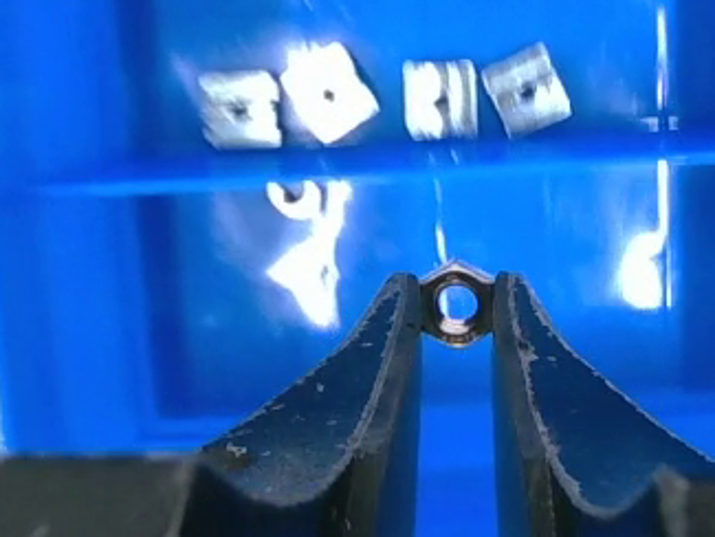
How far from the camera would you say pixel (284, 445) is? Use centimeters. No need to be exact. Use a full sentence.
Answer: The depth of pixel (284, 445) is 8 cm.
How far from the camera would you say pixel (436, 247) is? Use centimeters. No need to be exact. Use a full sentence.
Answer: The depth of pixel (436, 247) is 26 cm.
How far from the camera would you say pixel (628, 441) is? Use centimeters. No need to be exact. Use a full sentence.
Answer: The depth of pixel (628, 441) is 8 cm.
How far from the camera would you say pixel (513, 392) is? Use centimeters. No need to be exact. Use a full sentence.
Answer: The depth of pixel (513, 392) is 9 cm.
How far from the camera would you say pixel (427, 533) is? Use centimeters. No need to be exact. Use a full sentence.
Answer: The depth of pixel (427, 533) is 21 cm.
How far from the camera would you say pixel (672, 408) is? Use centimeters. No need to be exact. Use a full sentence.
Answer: The depth of pixel (672, 408) is 25 cm.
